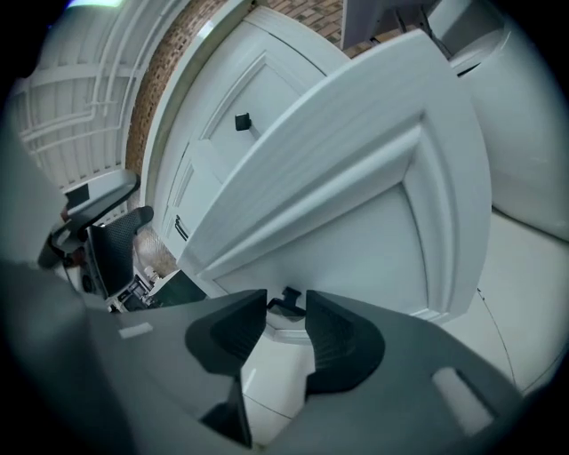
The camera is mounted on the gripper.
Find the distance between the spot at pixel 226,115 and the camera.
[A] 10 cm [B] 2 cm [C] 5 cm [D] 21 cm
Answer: [D] 21 cm
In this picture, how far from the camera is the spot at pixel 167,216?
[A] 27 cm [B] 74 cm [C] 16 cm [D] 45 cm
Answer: [D] 45 cm
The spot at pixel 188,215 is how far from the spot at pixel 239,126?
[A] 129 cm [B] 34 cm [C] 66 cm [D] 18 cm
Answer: [B] 34 cm
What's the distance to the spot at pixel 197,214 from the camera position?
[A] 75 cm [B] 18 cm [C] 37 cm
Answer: [C] 37 cm
